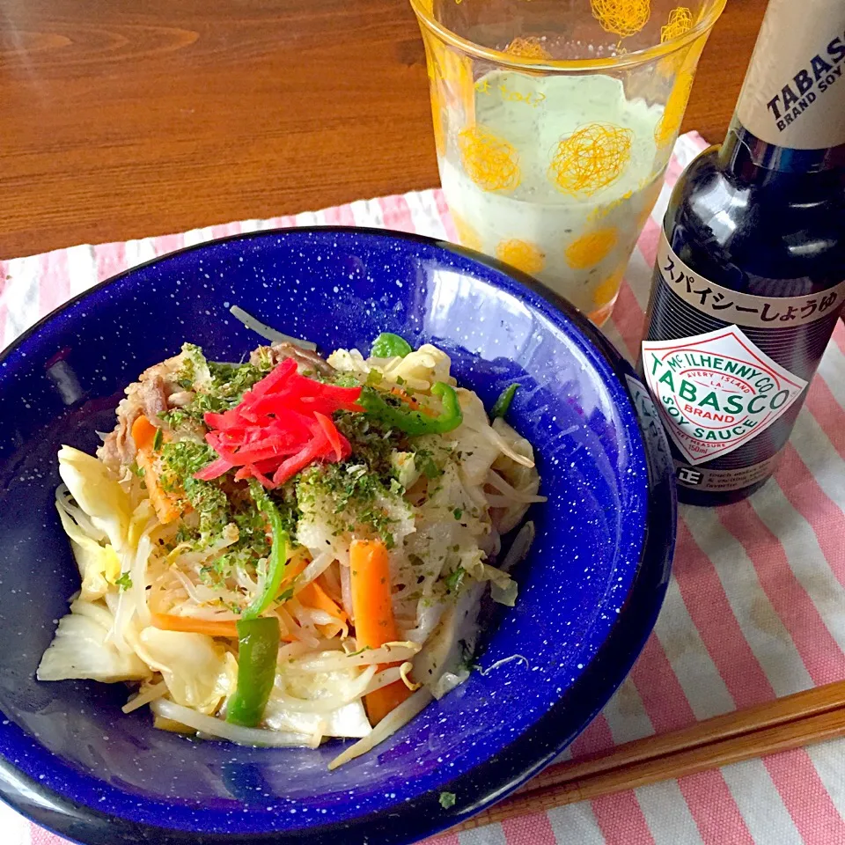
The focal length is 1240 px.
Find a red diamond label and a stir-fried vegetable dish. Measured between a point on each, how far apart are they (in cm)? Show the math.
Red diamond label: at (716, 391), depth ≈ 36.6 cm
Stir-fried vegetable dish: at (291, 541), depth ≈ 34.5 cm
Gap across the image ≈ 13.0 cm
Depth gap = 36.6 - 34.5 = 2.1 cm
Total distance = √(gap across the image² + depth gap²) = √(13.0² + 2.1²) = 13.2 cm
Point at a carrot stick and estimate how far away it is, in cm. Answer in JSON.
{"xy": [374, 617], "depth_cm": 34.2}
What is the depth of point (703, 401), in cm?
37.2
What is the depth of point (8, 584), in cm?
34.8
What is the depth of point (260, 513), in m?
0.351
